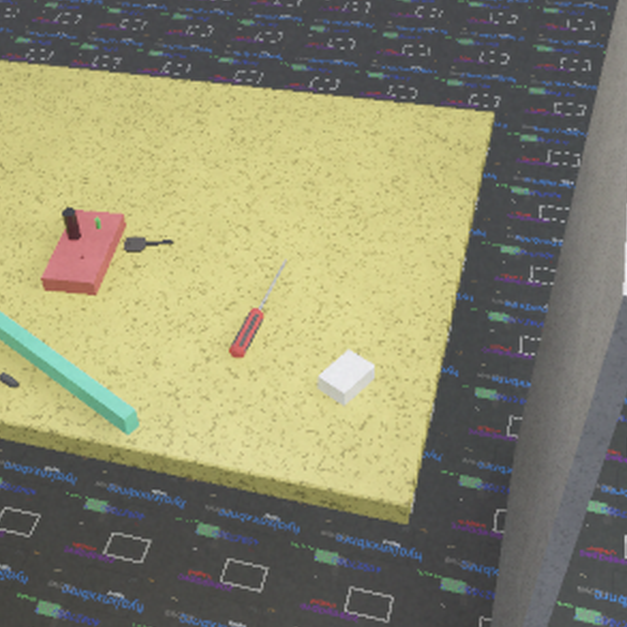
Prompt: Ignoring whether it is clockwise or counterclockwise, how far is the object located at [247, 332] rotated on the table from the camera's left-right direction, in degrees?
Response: About 71°

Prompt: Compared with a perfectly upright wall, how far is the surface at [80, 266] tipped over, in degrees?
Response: About 90°

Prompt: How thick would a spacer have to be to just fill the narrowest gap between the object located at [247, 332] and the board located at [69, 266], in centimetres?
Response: About 16.6cm

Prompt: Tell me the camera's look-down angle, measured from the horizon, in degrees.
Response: About 45°

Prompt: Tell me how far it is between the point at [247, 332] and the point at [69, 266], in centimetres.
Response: About 21.7cm

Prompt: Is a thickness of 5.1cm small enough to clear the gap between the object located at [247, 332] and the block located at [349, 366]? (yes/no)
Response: Yes

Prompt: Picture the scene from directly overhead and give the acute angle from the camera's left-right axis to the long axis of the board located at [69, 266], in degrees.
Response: About 81°

